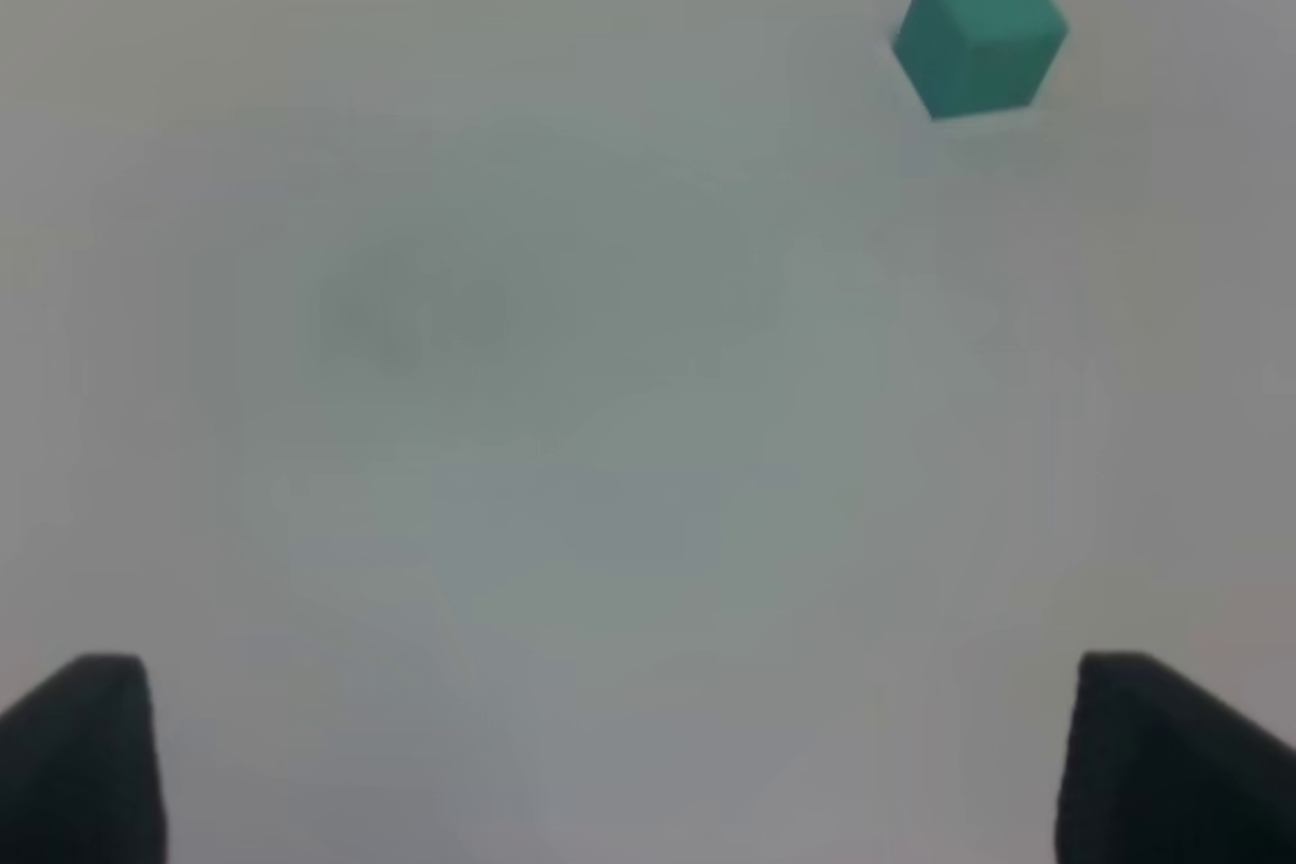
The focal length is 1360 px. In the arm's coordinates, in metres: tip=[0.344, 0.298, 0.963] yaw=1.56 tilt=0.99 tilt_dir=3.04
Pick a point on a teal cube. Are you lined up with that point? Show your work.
Teal cube: at (984, 32)
Going straight down, the gripper lands: below the image
Offset right in the image ≈ 0.164 m
Offset up in the image ≈ 0.314 m
Image right, in the arm's axes = (cos(yaw), sin(yaw)) = (cos(1.56), sin(1.56)) = (0.011, 1.000)
Image up, in the arm's axes = (-sin(yaw), cos(yaw)) = (-1.000, 0.011)
Move = offset right × image right + offset up × image up = 0.164 × (0.011, 1.000) + 0.314 × (-1.000, 0.011) = (-0.312, 0.167) m
New position = tip + move = (0.344, 0.298) + (-0.312, 0.167) = (0.032, 0.465) m
Length of the move = √((-0.312)² + 0.167²) = 0.354 m
Lined up (within 0.02 m)? 0.354 ≥ 0.02, so no
